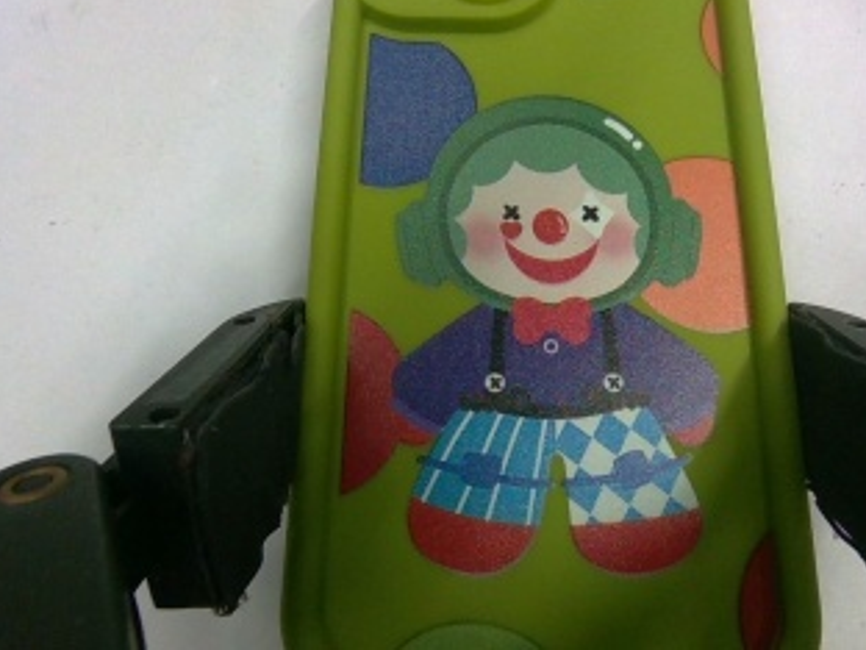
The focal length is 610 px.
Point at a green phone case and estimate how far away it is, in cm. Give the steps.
Location: (548, 493)
Endpoints: (309, 316), (784, 316)
Size in pixels = 784 − 309 = 475 px
Physical size ≈ 6.5 cm
Distance = focal length × physical size ÷ size in pixels = 610 × 6.5 ÷ 475 = 8.3 cm
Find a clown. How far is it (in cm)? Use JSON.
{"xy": [548, 226], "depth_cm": 8.6}
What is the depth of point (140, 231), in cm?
11.5
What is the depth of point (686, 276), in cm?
8.4
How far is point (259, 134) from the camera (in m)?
0.120
